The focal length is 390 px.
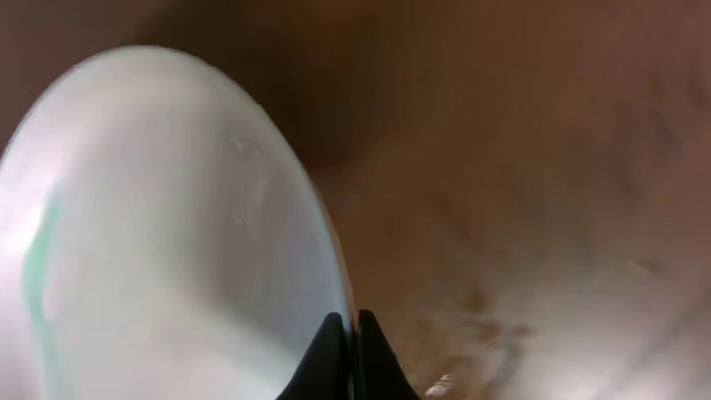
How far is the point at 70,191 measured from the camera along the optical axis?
15.0cm

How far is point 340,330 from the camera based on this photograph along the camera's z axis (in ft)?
0.27

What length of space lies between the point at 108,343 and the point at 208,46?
175mm

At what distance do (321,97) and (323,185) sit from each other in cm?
5.0

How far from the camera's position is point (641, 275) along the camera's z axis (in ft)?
0.62

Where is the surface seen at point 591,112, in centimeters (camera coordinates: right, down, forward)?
(11.7, -4.4, 19.3)

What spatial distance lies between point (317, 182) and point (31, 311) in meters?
0.14

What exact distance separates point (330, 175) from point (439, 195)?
0.06 m

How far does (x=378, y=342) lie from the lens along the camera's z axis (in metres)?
0.07

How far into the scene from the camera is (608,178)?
0.19m

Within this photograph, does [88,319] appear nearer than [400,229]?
Yes

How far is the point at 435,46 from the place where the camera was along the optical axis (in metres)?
0.21

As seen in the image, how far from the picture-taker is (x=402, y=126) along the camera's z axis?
0.696 ft

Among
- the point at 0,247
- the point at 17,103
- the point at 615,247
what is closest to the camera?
the point at 0,247

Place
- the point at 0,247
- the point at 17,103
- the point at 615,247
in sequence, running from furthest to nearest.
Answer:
the point at 17,103
the point at 615,247
the point at 0,247

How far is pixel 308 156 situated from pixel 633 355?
0.20 metres

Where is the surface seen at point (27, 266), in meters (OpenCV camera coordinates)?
(-0.135, 0.027, 0.153)

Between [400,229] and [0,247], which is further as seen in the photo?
[400,229]

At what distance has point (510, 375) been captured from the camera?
0.20m

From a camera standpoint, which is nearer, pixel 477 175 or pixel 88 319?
pixel 88 319

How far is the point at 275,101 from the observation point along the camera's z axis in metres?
0.23

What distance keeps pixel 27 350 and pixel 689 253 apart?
295mm

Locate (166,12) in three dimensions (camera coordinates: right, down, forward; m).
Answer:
(-0.120, -0.119, 0.239)
